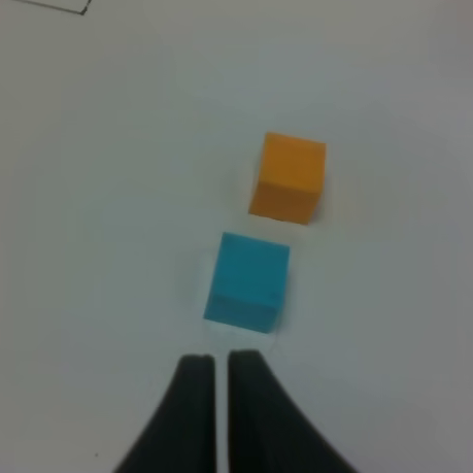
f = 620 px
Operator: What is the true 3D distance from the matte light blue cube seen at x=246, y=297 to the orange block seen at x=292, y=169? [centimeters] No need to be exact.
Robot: About 9 centimeters.
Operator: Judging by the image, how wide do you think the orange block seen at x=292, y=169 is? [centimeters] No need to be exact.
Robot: Close to 4 centimeters.
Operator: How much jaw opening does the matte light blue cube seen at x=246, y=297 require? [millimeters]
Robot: Maybe 41 millimeters.
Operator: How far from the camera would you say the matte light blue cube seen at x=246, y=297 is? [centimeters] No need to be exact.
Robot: The depth is 34 centimeters.
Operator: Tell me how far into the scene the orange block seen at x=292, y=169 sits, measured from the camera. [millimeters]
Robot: It's 388 millimeters away.
